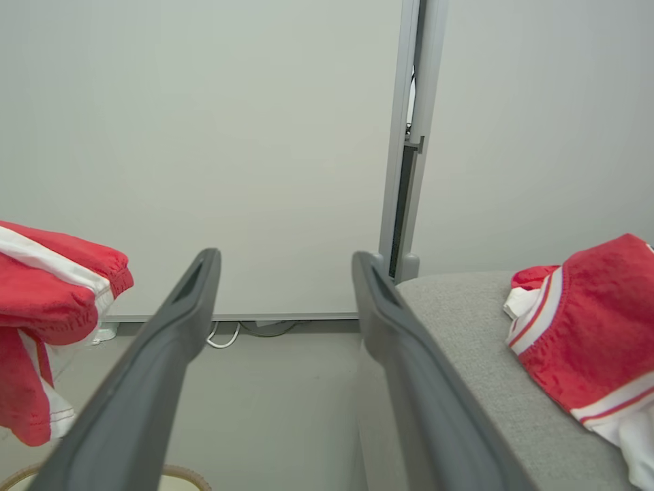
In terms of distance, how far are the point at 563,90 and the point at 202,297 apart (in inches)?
31.43

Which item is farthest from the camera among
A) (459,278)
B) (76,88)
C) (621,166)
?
(621,166)

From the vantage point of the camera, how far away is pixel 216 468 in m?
0.554

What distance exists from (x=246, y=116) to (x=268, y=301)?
426 mm

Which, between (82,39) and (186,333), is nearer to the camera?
(186,333)

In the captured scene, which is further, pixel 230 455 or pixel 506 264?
pixel 506 264

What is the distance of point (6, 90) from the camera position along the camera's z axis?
550mm

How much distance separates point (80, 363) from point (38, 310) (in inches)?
30.21

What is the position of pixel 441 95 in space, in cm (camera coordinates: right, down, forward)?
(21.1, -28.0, 64.1)

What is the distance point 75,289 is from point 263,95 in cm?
52.9

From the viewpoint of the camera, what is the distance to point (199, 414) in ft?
2.116

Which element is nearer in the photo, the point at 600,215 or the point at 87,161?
the point at 87,161

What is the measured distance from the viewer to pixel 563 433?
255mm

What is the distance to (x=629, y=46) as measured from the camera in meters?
0.627

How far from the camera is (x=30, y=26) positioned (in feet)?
1.690

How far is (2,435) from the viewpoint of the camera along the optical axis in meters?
0.551

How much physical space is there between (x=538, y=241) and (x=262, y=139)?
0.650 meters

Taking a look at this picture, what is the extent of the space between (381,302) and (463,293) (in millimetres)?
387

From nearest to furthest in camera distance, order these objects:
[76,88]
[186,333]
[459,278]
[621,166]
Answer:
[186,333], [459,278], [76,88], [621,166]

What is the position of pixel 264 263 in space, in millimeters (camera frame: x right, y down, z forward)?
(-146, 42, 760)

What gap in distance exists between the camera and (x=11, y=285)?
6.29 inches

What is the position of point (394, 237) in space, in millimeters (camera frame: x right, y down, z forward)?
(151, -17, 785)

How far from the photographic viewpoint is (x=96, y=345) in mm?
790
